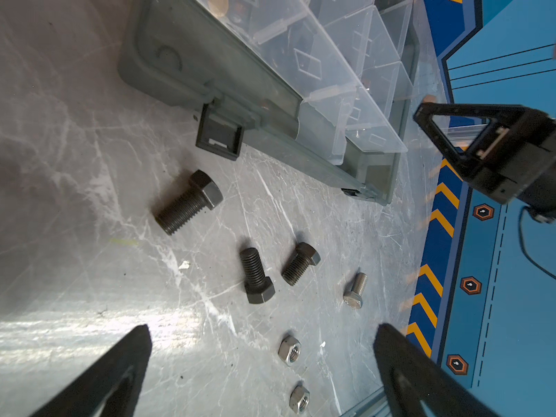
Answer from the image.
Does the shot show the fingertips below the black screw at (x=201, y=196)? yes
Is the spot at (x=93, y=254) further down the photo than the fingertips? no
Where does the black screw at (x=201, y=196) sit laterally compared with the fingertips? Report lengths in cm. 3.8 cm left
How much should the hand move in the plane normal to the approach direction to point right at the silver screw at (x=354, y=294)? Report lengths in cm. 13.2 cm right / 17.0 cm down
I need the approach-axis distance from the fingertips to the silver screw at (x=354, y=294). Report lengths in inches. 7.2 in
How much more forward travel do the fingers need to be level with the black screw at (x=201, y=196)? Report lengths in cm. 7.2 cm
